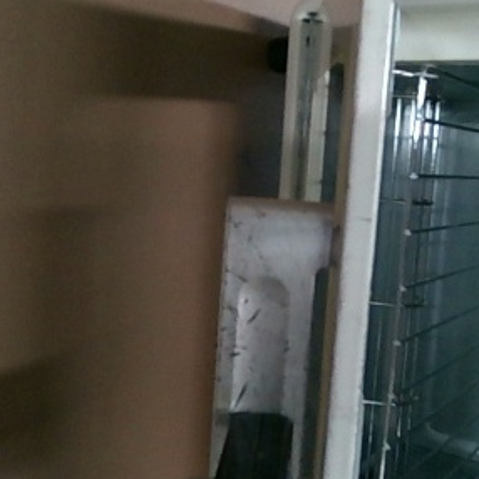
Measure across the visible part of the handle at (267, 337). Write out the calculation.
Actual span ~ 2.2 cm
Endpoints: (219, 334), (309, 340)
Apparent span = sqrt((309 - 219)**2 + (340 - 334)**2) = 90 px
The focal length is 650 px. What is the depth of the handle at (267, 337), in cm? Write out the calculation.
Distance from the camera = focal length * actual span / apparent span = 650 * 2.2 / 90 = 15.9 cm
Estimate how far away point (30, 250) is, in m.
0.228
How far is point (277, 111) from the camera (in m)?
0.346
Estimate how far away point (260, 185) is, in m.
0.341
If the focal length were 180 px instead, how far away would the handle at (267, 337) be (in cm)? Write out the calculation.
Distance from the camera = focal length * actual span / apparent span = 180 * 2.2 / 90 = 4.4 cm
